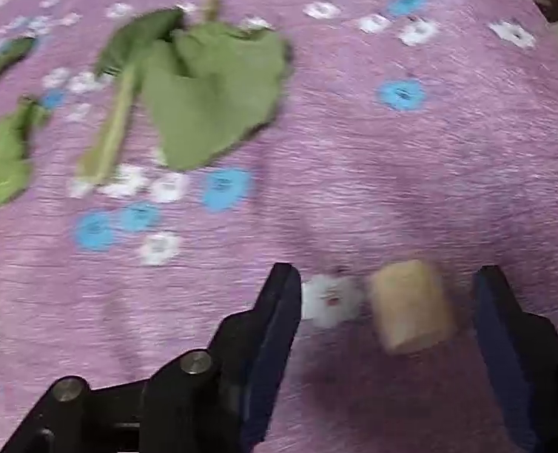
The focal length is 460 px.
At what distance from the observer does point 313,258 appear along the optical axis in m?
0.184

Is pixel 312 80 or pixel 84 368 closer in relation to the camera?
pixel 84 368

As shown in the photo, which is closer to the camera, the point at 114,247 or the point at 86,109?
the point at 114,247

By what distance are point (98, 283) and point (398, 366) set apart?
0.473ft

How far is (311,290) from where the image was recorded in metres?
0.178

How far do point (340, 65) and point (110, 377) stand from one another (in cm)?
19.5

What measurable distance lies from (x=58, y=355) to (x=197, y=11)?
0.816 ft

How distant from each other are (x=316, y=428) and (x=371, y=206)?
0.092m

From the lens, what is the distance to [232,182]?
8.50 inches

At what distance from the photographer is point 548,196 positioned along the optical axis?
162 millimetres

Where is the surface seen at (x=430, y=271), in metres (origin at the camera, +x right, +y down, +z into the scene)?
(0.050, 0.016, 0.148)

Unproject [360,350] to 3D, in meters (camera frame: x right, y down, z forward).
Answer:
(0.028, 0.046, 0.161)

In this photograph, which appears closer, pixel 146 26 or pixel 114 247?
pixel 114 247

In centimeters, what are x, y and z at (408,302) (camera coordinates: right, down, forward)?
(4.2, 2.6, 14.5)

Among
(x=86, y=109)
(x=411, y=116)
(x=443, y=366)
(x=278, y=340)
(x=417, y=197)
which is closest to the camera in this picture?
(x=278, y=340)

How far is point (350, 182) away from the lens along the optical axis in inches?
7.70

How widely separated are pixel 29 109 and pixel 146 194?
0.521 feet

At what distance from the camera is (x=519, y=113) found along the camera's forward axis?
0.602 ft

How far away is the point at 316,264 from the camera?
18.3 centimetres

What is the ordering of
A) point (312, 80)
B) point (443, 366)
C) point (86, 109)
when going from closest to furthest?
point (443, 366) < point (312, 80) < point (86, 109)

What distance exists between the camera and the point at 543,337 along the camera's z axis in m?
0.080

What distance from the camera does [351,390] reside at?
15.5 centimetres

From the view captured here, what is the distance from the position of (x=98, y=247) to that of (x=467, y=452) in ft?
0.621
